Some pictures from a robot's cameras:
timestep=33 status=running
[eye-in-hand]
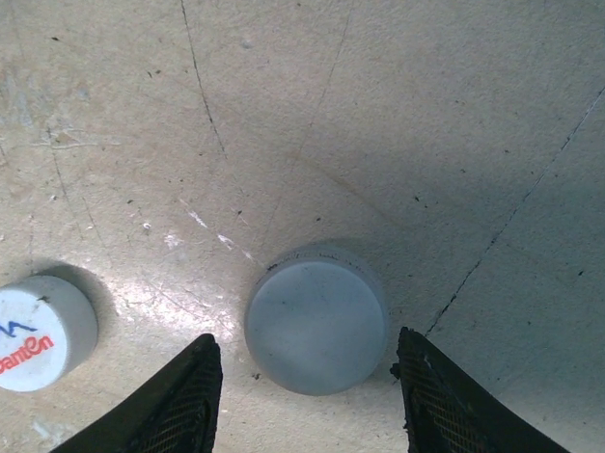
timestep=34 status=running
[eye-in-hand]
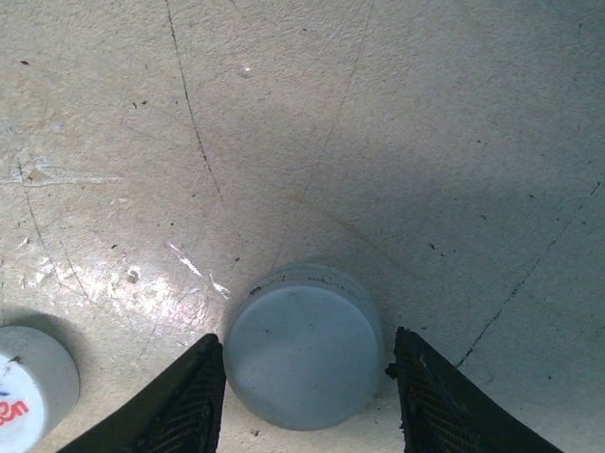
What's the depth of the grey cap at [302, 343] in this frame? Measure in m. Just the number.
0.085
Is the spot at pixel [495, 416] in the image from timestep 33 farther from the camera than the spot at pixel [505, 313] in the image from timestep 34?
Nope
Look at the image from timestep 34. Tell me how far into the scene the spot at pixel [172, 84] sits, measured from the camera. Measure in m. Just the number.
0.092
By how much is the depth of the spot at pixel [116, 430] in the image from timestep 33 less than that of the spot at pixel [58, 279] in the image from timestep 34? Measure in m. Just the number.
0.046
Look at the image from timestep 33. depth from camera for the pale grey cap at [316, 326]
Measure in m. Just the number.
0.100
